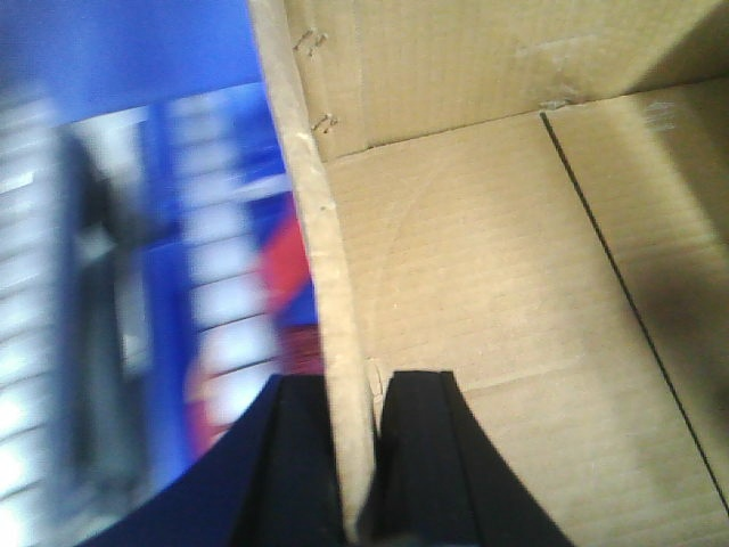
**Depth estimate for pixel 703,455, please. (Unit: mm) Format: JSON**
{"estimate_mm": 269}

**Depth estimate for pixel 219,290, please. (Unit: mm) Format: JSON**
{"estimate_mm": 386}

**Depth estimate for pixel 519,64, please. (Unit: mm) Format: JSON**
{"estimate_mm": 305}

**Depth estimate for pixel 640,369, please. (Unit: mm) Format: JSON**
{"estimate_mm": 284}

